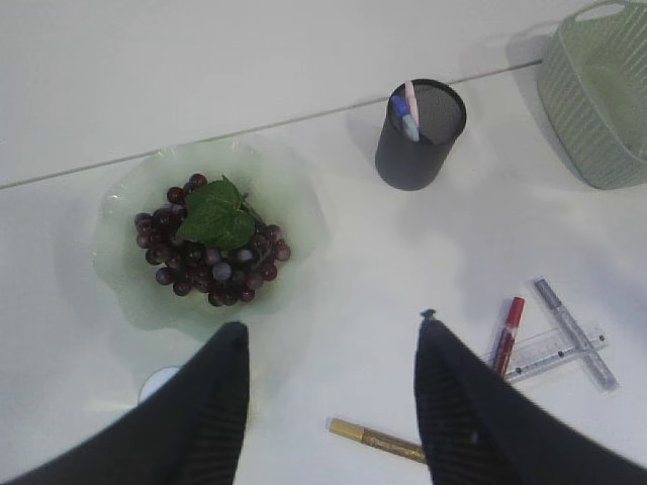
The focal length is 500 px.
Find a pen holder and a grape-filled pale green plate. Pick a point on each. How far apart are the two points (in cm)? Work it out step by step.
Pen holder: at (407, 164), depth ≈ 53.5 cm
Grape-filled pale green plate: at (266, 171), depth ≈ 54.9 cm
Offset in the image plane ≈ 15.4 cm
Depth offset = 54.9 − 53.5 = 1.4 cm
Straight-line distance = √(offset in the image plane² + depth offset²) = √(15.4² + 1.4²) = 15.5 cm
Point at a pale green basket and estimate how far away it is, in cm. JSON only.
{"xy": [593, 68], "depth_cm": 67.1}
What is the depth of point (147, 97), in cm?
62.6
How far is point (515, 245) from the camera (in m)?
0.572
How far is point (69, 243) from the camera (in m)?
0.549
